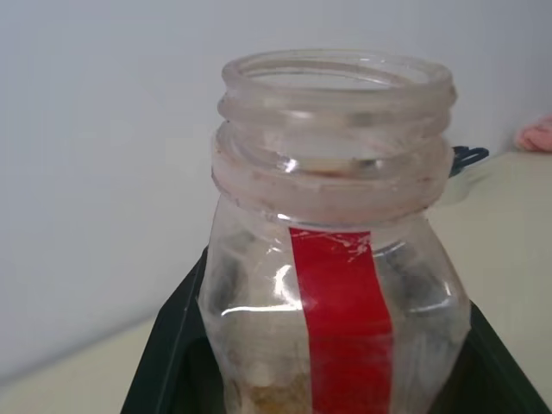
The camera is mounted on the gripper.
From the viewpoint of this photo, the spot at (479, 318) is 2.9 inches away.
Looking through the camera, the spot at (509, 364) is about 2.5 inches away.
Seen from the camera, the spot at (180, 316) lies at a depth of 2.6 inches.
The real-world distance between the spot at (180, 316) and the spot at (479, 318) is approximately 2.5 inches.
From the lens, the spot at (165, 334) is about 2.5 inches away.
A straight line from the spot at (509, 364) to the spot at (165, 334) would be 2.6 inches long.
